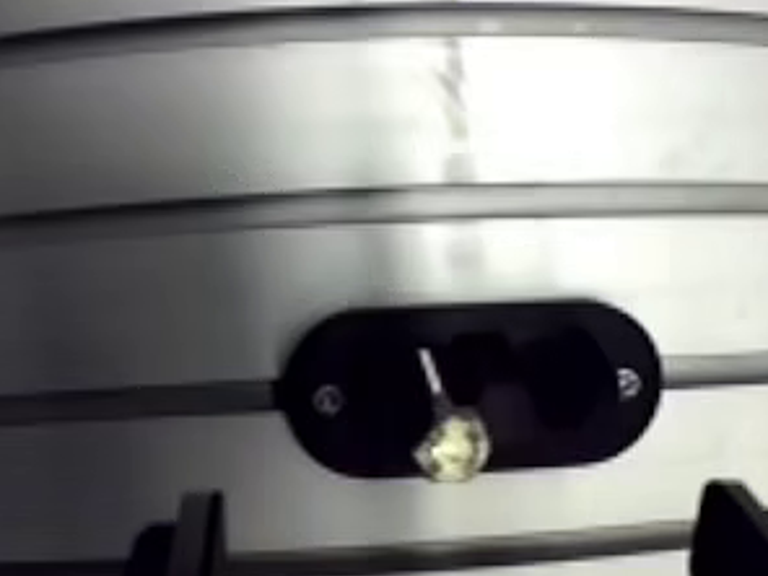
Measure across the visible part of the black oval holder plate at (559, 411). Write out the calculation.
Actual size ≈ 10.7 cm
Edge pixels: (273, 399), (662, 382)
Size in pixels = √((662 - 273)² + (399 - 382)²) = 389 px
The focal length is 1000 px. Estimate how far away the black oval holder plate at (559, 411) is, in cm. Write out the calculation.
Distance = focal length × actual size / size in pixels = 1000 × 10.7 / 389 = 27.5 cm
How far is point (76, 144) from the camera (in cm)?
25.7
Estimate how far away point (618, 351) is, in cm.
26.0
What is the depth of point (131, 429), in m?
0.275
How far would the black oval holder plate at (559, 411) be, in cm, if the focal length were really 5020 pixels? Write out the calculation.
Distance = focal length × actual size / size in pixels = 5020 × 10.7 / 389 = 138.1 cm
